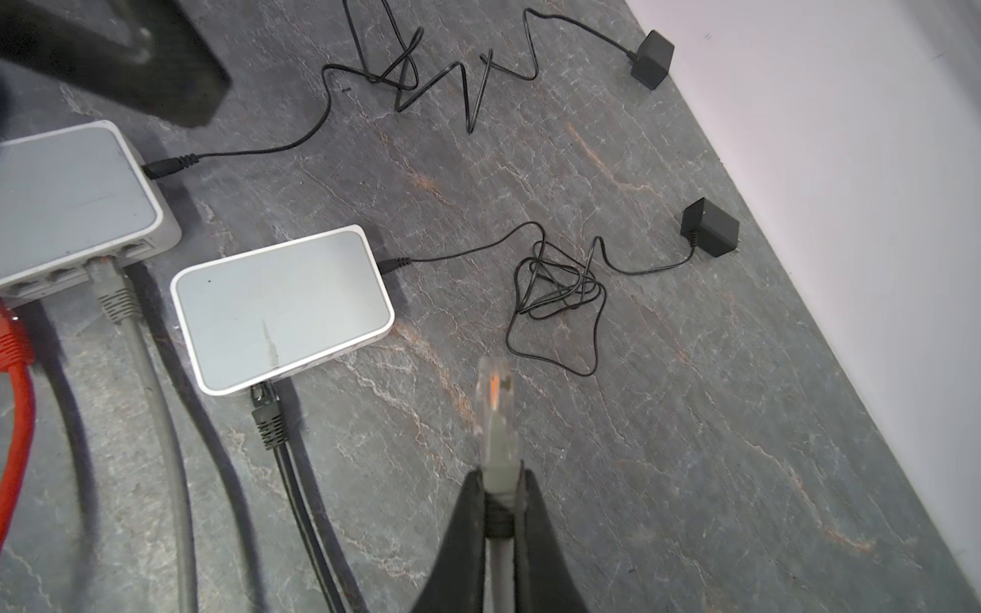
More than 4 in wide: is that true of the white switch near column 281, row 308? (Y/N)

N.

